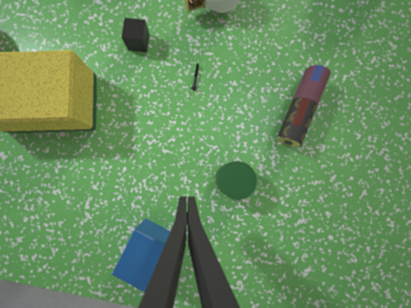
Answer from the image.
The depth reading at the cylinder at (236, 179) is 0.162 m.
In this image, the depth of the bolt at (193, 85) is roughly 0.184 m.
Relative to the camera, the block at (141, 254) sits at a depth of 0.137 m.
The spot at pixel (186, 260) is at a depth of 0.173 m.
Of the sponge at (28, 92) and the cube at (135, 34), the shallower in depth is the sponge.
